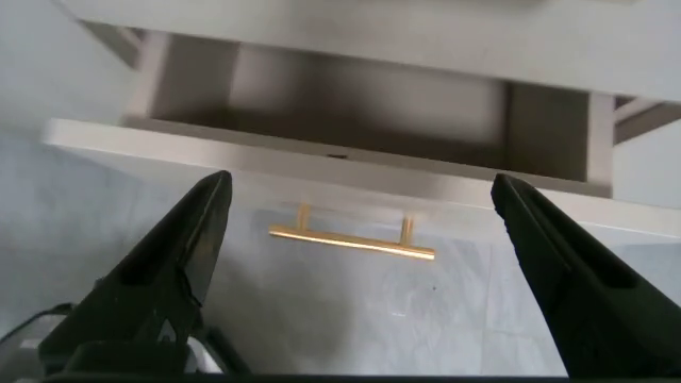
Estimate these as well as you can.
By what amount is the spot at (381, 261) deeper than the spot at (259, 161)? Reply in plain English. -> The range offset of the spot at (381, 261) beyond the spot at (259, 161) is 505 millimetres.
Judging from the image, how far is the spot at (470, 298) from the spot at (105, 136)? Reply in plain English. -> From the spot at (470, 298) to the spot at (105, 136) it is 712 millimetres.
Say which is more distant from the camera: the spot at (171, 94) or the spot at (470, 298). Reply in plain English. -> Comparing the spot at (171, 94) with the spot at (470, 298), the object at greater depth is the spot at (470, 298).
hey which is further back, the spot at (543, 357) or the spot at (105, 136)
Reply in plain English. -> As for the spot at (543, 357) and the spot at (105, 136), the farther away is the spot at (543, 357).
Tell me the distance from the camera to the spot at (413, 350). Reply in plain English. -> The picture puts the spot at (413, 350) at a depth of 732 millimetres.
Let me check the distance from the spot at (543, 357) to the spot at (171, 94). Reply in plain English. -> The vector from the spot at (543, 357) to the spot at (171, 94) has a length of 840 millimetres.
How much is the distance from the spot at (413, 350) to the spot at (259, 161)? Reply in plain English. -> Straight-line distance, the spot at (413, 350) to the spot at (259, 161): 637 millimetres.
